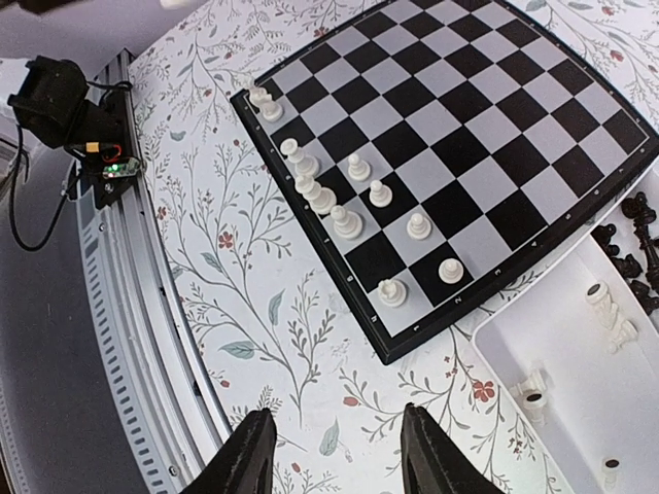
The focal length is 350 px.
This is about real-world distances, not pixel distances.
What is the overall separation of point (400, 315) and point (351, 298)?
34 millimetres

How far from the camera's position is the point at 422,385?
0.217 metres

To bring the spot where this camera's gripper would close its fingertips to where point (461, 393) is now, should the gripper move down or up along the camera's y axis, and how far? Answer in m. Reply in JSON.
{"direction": "down", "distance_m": 0.046}

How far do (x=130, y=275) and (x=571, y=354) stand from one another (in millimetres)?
392

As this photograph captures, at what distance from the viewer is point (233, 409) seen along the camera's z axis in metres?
0.253

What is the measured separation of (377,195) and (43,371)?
47.6 cm

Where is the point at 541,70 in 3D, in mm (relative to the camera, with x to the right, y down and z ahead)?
(171, -142, 227)

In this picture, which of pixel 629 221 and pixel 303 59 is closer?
pixel 629 221

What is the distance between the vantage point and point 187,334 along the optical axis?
28.1cm

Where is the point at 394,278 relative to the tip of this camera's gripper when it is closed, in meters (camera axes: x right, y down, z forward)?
(0.040, -0.031, 0.132)

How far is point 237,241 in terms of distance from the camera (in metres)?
0.290

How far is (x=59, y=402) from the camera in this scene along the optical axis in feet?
1.042

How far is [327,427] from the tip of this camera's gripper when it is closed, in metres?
0.156

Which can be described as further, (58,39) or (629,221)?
(58,39)

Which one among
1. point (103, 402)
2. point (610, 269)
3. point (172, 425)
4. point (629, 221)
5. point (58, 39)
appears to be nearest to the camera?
point (610, 269)

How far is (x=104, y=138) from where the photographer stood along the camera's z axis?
352 mm

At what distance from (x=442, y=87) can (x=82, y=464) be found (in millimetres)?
542

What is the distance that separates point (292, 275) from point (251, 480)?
197 mm

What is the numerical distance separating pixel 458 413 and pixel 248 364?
159 millimetres

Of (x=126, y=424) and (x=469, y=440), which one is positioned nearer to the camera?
(x=469, y=440)

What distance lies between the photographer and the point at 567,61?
0.221 meters

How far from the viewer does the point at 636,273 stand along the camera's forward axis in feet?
0.589

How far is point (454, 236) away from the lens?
8.66 inches

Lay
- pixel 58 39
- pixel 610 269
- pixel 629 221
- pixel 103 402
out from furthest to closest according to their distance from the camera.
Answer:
pixel 58 39 → pixel 103 402 → pixel 629 221 → pixel 610 269

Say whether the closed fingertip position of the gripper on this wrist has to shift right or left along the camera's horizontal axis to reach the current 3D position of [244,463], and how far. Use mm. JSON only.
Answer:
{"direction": "left", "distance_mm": 21}

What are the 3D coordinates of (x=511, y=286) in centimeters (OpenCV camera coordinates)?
(12.1, 2.8, 21.5)

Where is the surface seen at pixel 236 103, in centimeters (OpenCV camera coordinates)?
(-9.2, -13.7, 31.4)
